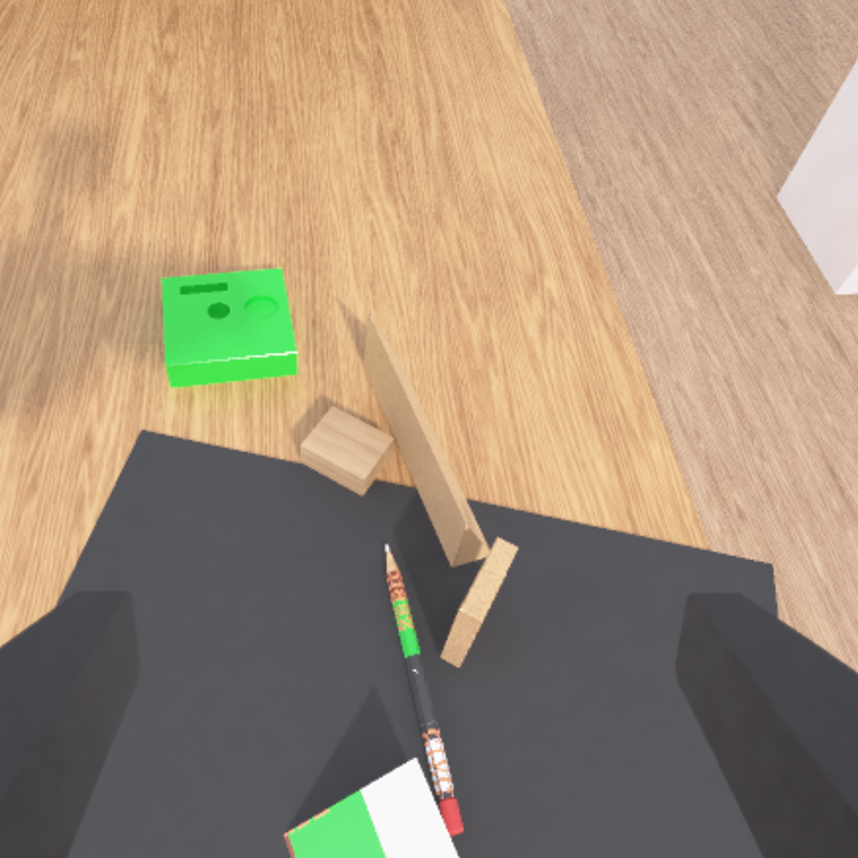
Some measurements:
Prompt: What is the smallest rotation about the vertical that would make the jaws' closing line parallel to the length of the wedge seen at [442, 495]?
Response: around 70°

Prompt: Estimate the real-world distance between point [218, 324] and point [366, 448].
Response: around 12.3 cm

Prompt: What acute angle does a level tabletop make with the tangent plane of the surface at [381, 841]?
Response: around 33°

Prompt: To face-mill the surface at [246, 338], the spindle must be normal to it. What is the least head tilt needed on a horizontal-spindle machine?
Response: around 90°

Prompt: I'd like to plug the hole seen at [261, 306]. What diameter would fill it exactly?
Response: around 2.1 cm

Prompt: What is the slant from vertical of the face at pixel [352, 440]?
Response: around 90°

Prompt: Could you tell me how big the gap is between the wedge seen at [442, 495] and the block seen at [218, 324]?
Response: around 4.1 cm

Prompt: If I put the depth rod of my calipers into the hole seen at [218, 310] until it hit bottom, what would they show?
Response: around 0.9 cm

